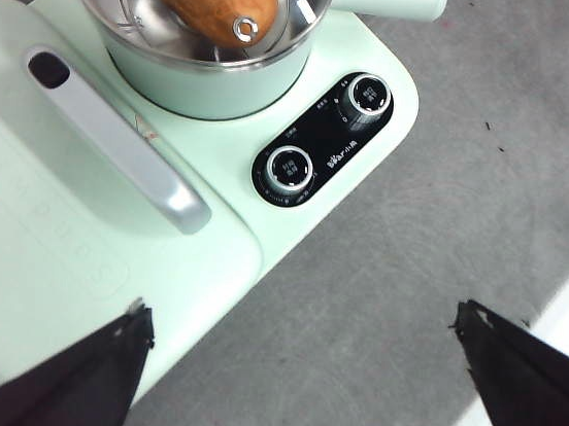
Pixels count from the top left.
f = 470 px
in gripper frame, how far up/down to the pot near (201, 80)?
Up: 43 mm.
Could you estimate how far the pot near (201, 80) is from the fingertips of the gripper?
192 mm.
